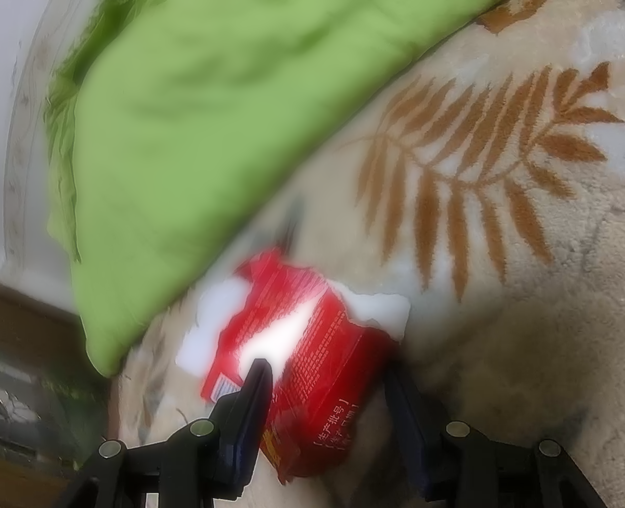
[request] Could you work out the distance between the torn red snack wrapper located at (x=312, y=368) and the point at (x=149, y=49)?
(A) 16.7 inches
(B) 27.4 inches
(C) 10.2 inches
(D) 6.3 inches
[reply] (A)
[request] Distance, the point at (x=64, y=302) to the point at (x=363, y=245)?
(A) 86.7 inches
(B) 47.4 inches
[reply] (B)
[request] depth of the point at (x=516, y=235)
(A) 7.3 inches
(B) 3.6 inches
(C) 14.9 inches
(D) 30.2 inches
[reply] (B)
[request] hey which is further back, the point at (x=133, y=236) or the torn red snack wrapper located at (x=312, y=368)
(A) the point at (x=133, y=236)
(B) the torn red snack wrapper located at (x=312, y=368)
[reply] (A)
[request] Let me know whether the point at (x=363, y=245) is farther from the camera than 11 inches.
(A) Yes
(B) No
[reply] (B)
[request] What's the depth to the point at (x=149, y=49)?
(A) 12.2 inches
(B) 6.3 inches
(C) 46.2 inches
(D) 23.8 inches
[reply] (A)
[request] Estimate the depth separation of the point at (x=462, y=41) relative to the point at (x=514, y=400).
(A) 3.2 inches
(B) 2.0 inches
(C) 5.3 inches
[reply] (A)
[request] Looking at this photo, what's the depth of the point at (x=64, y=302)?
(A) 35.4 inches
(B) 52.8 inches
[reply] (A)
